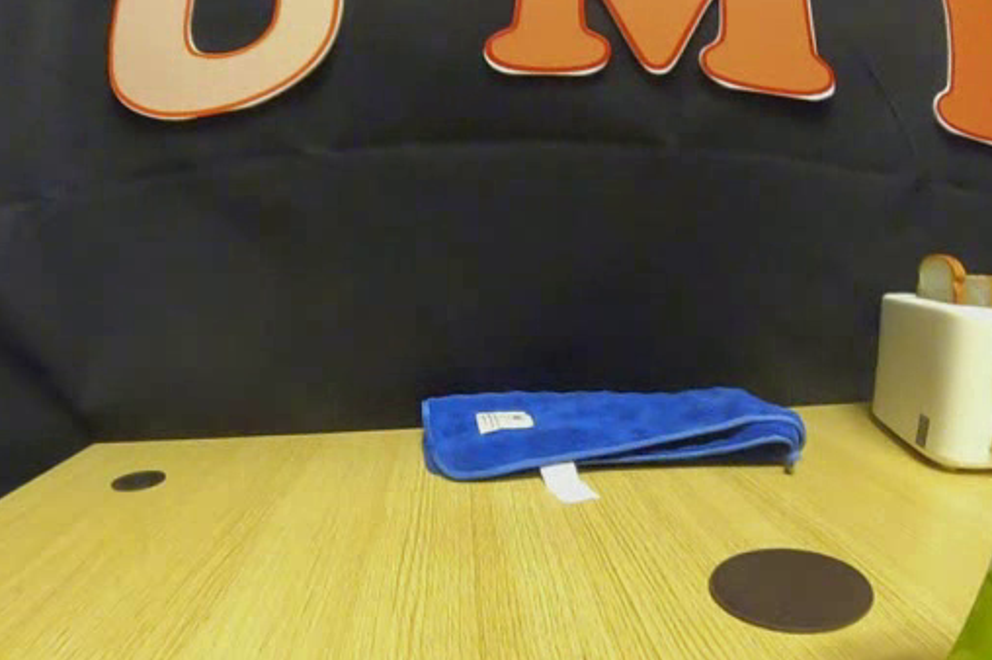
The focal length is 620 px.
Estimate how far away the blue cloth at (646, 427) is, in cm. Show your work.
Real span ≈ 36.2 cm
Endpoints: (424, 439), (800, 420)
Span in pixels = √((800 − 424)² + (439 − 420)²) = 376 px
Depth = focal length × real span ÷ span in pixels = 620 × 36.2 ÷ 376 = 59.7 cm
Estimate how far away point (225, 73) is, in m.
0.486
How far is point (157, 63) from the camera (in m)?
0.469
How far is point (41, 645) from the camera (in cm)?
27.3
